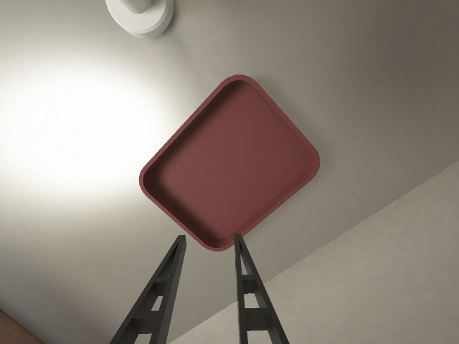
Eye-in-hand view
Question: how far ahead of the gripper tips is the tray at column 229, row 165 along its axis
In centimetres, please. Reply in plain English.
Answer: Projected onto the approach axis, the distance from the fingertips to the tray at column 229, row 165 comes to 22.2 centimetres.

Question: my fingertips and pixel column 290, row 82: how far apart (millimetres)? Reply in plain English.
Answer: From the end effector fingertips to pixel column 290, row 82 it is 280 millimetres.

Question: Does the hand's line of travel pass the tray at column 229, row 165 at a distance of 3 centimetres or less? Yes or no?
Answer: No

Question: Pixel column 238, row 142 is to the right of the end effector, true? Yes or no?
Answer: Yes

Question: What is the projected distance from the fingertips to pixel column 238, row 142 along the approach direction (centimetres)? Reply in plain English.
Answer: In the pointing direction, the distance still to close between the jaws and pixel column 238, row 142 is 22.9 centimetres.

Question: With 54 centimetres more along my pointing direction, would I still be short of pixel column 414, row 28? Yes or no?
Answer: No

